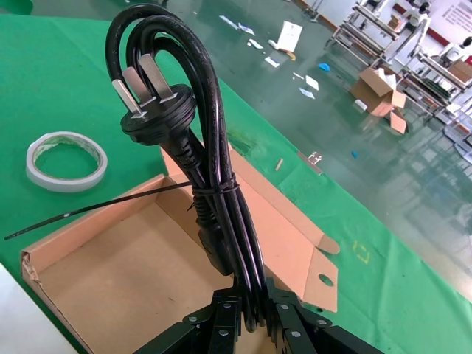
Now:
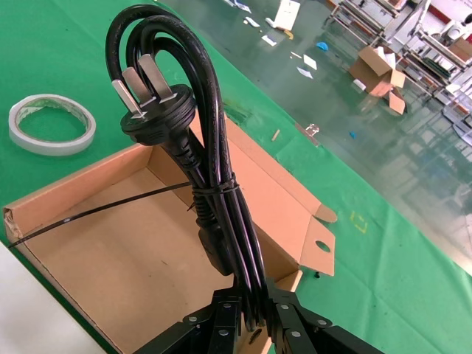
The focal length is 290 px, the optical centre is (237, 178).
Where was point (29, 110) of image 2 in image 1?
[45, 147]
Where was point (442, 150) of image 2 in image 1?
[444, 169]
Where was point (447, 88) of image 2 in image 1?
[447, 108]
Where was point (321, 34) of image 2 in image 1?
[322, 55]
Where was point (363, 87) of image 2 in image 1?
[365, 107]
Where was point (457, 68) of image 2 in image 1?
[457, 88]
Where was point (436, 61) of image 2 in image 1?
[436, 82]
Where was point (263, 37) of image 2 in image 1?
[266, 59]
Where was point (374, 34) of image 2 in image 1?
[374, 55]
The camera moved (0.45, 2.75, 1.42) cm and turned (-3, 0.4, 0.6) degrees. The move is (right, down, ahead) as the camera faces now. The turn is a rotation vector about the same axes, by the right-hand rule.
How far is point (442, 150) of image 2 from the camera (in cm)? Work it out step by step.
Same point in image 1: (444, 169)
Lens distortion: small
With the camera's turn undone = (444, 169) rotated by (3, -0.4, -0.6) degrees = (441, 152)
Disparity in y = 152 - 150 = 2 px, too small to triangulate
Depth by eye: about 443.8 cm
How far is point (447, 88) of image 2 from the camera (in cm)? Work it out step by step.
Same point in image 1: (447, 108)
Lens distortion: small
With the camera's turn undone = (447, 108) rotated by (3, -0.4, -0.6) degrees = (446, 90)
Disparity in y = 90 - 88 = 2 px, too small to triangulate
Depth by eye: about 577.3 cm
